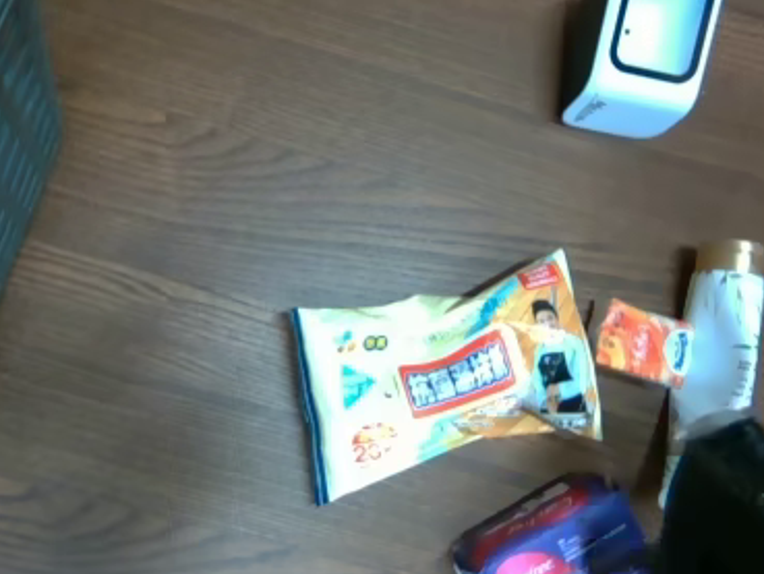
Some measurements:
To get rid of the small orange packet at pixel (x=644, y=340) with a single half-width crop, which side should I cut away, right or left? right
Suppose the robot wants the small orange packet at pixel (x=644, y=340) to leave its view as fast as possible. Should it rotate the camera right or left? left
